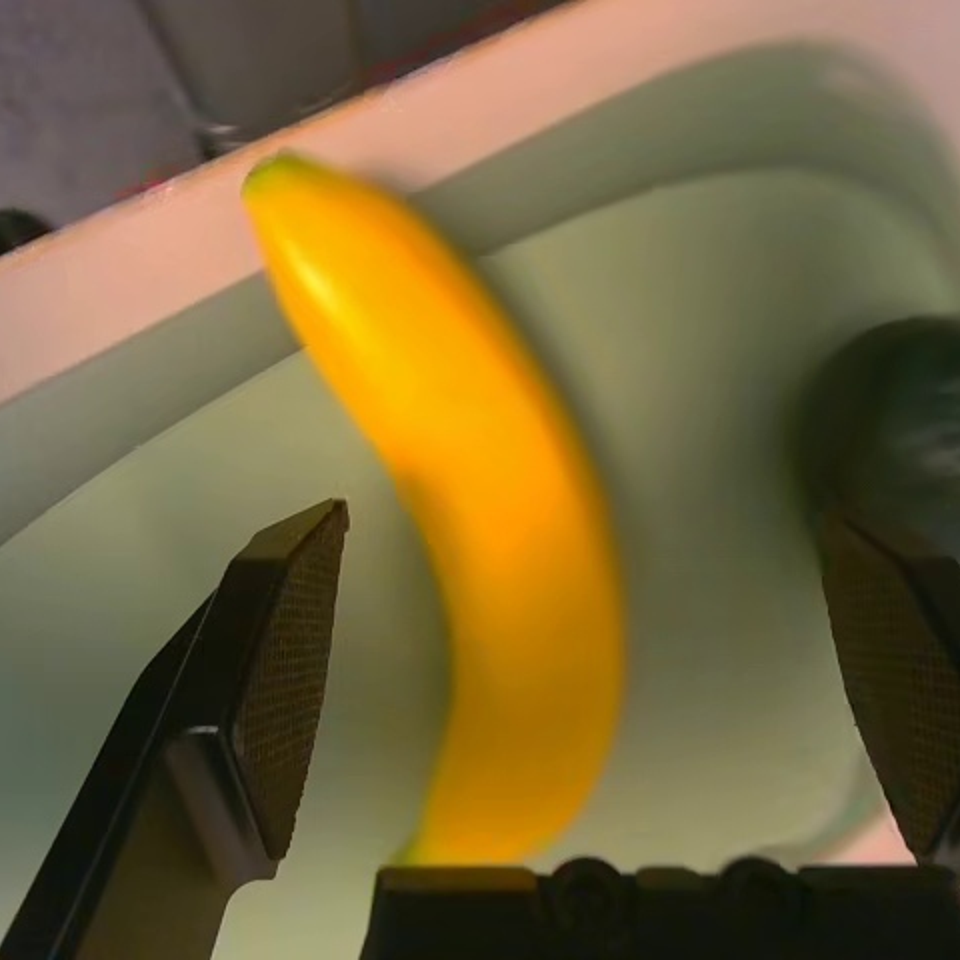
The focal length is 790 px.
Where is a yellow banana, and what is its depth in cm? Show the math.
Location: (487, 581)
Endpoints: (385, 192), (545, 846)
Apparent size = sqrt((545 - 385)^2 + (846 - 192)^2) = 673 px
Actual size ≈ 15.0 cm
Distance from the camera = focal length * actual size / apparent size = 790 * 15.0 / 673 = 17.6 cm
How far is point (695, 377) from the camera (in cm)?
18.7
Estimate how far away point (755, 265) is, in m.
0.19
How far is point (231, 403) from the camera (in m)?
0.16
